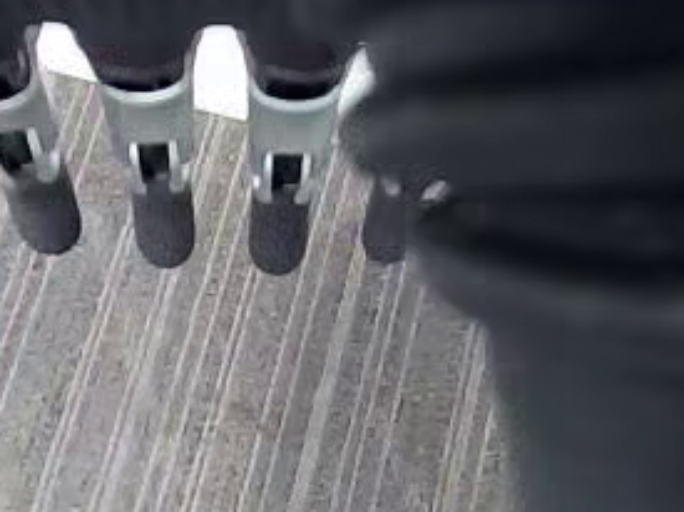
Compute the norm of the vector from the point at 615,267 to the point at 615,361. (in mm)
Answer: About 11 millimetres.
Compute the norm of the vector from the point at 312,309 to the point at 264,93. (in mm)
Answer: About 478 millimetres.
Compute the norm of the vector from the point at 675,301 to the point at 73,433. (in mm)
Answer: About 592 millimetres.
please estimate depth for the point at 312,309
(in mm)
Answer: I'd say 661 millimetres.
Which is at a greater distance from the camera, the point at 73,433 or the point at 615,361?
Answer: Probably the point at 73,433.
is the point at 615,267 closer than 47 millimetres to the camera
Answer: No
